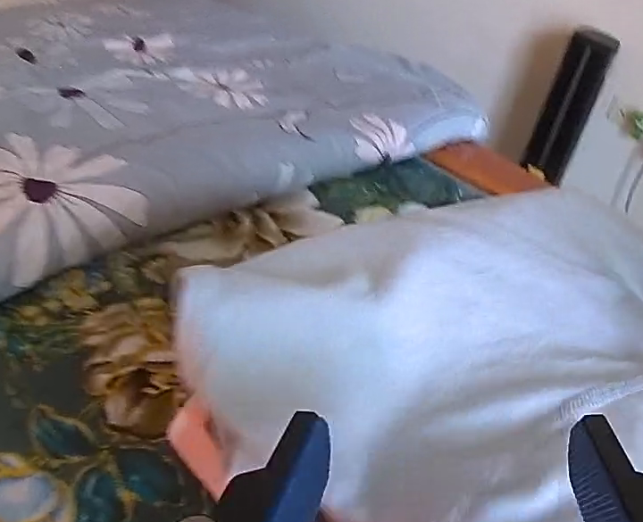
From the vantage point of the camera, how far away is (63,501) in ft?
1.001

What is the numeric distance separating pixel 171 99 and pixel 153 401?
1.472 ft

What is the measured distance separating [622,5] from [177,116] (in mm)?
1515

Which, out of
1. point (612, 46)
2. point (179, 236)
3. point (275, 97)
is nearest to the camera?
point (179, 236)

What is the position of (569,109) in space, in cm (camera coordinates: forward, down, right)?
(150.8, -47.4, 73.8)

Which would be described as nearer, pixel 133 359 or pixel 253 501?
pixel 253 501

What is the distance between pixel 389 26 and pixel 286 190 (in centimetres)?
172.8

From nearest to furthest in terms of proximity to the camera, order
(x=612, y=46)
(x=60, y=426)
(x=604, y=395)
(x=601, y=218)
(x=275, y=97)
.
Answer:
(x=604, y=395) < (x=601, y=218) < (x=60, y=426) < (x=275, y=97) < (x=612, y=46)

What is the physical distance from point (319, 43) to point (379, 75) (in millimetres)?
227

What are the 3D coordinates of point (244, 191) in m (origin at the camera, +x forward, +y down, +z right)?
(0.601, -0.076, -0.087)

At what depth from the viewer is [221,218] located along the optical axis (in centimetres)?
59.7

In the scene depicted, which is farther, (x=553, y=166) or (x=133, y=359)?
(x=553, y=166)

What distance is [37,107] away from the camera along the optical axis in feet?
2.027

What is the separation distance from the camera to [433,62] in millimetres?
2012

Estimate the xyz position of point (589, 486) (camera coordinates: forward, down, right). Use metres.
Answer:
(0.093, 0.045, 0.052)

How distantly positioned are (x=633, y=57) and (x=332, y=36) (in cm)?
133.0

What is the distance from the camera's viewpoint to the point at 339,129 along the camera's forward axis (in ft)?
2.318

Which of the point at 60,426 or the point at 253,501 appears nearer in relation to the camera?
the point at 253,501

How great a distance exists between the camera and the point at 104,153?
21.41 inches

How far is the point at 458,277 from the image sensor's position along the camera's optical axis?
214 millimetres

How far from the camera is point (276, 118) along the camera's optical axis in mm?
691

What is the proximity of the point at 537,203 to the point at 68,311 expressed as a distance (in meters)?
0.383

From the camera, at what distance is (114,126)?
23.81 inches
